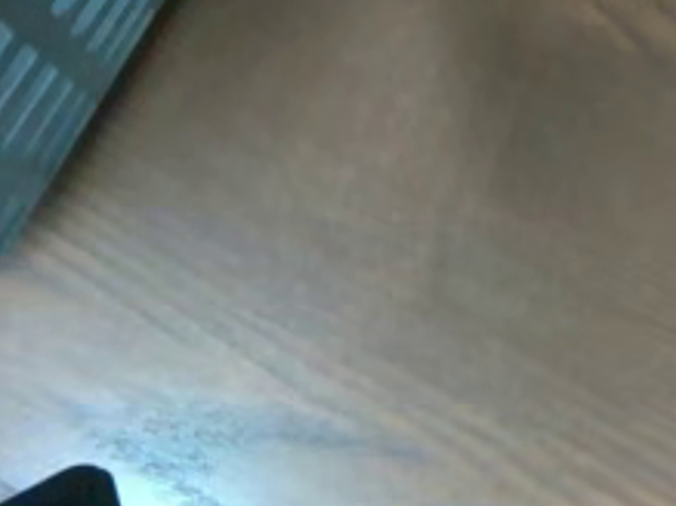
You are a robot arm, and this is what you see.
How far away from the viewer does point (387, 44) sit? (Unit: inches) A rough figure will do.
16 in
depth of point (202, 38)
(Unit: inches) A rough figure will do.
16 in
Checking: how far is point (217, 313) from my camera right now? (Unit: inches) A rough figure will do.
16 in
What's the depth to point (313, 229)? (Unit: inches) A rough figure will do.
16 in
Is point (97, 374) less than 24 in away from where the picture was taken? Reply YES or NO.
YES
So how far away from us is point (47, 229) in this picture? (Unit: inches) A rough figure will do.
16 in
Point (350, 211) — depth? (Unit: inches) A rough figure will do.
16 in
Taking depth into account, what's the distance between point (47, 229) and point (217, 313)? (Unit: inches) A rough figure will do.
3 in
